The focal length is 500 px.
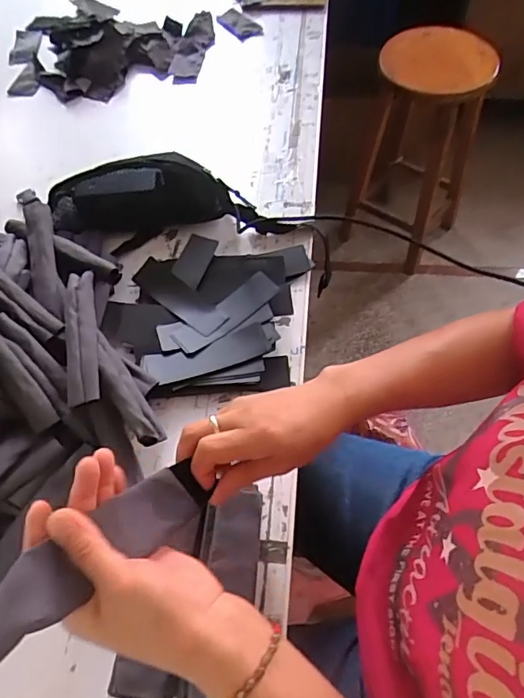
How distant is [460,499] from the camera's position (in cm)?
34.7

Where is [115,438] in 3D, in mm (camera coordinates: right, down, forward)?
(-166, 102, 570)

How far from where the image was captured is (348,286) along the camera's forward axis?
1.625 meters

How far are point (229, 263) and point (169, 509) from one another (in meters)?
0.435

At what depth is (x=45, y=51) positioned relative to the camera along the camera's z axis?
101.5 centimetres

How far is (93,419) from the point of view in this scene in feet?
1.853

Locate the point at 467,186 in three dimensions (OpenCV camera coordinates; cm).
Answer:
(71.0, -56.2, 173.4)

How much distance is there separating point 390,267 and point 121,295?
3.908 feet

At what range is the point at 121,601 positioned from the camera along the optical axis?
11.61 inches

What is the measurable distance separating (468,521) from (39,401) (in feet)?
1.505

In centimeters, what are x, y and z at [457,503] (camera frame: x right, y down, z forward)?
(13.6, 10.8, 35.1)

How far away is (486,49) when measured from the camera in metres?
1.230

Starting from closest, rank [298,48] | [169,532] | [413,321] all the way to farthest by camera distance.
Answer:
[169,532]
[298,48]
[413,321]

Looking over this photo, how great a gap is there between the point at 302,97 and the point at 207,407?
655 mm

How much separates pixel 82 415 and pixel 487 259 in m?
1.625

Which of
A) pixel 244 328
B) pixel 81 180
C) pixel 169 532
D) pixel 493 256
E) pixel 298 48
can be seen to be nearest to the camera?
pixel 169 532

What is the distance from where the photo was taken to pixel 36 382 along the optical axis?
564 millimetres

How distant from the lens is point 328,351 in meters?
1.511

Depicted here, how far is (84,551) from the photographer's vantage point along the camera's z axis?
0.302 meters

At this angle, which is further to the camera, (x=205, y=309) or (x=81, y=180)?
(x=81, y=180)

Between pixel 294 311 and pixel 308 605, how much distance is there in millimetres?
819

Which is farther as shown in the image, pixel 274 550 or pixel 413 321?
pixel 413 321
